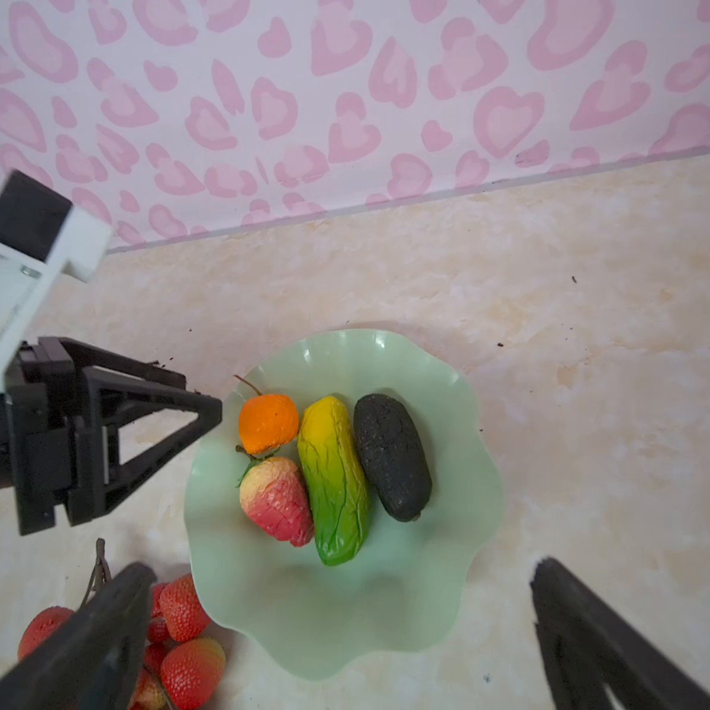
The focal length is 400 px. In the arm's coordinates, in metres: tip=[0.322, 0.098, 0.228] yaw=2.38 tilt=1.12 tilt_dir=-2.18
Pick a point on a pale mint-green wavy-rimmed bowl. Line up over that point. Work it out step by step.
Pale mint-green wavy-rimmed bowl: pixel (324, 615)
Going straight down, the gripper lands at: (421, 628)
Error right in the picture ~ -0.064 m
Error up in the picture ~ 0.009 m
Picture right, in the arm's axes = (cos(yaw), sin(yaw)) = (cos(2.38), sin(2.38)) = (-0.724, 0.690)
Picture up, in the arm's axes = (-sin(yaw), cos(yaw)) = (-0.690, -0.724)
Move = error right * picture right + error up * picture up = -0.064 * (-0.724, 0.690) + 0.009 * (-0.690, -0.724) = (0.040, -0.051) m
Goal = tip + move = (0.322, 0.098) + (0.040, -0.051) = (0.362, 0.047) m
Distance to move = sqrt(0.040**2 + (-0.051)**2) = 0.065 m
Already lined up (within 0.02 m)? 0.065 >= 0.02, so no
